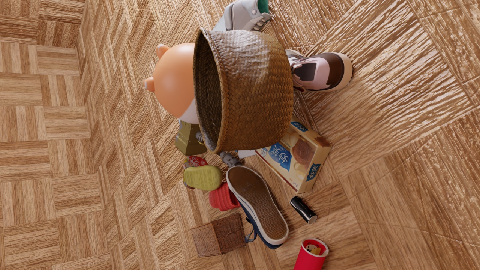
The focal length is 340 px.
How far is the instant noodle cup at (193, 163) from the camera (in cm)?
137.8
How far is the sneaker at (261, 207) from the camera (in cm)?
106.9
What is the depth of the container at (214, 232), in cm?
122.1
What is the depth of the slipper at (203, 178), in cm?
125.0
